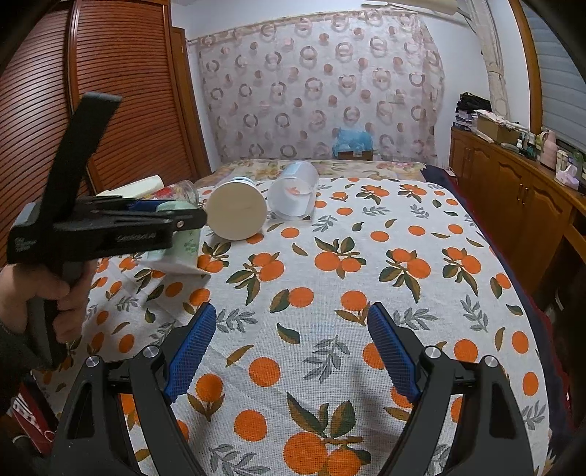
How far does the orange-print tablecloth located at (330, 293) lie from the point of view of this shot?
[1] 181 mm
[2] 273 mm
1
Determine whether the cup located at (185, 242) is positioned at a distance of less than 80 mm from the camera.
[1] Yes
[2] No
2
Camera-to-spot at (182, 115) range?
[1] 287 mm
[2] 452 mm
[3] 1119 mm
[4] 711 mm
3
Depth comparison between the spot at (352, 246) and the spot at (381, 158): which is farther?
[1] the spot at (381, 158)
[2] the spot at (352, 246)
1
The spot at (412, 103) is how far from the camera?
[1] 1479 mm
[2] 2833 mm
1
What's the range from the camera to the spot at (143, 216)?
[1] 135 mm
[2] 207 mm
1
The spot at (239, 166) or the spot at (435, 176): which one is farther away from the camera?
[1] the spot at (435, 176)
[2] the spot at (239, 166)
2
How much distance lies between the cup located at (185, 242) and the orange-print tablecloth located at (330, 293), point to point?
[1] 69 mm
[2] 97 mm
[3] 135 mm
3
